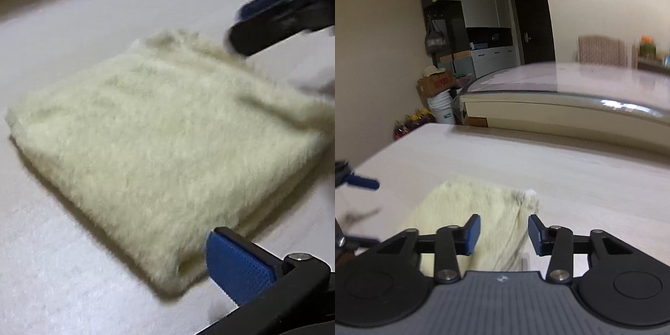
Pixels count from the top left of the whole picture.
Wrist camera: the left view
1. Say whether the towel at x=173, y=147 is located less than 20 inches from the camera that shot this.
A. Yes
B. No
A
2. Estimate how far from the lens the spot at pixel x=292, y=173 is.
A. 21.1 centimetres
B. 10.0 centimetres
A
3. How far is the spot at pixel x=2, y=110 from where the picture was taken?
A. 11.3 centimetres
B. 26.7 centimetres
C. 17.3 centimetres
B
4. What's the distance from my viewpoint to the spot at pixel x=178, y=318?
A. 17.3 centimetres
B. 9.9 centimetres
A
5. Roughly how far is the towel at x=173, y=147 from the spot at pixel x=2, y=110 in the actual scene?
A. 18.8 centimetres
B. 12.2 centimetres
B
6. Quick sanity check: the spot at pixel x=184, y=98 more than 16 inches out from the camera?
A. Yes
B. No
B
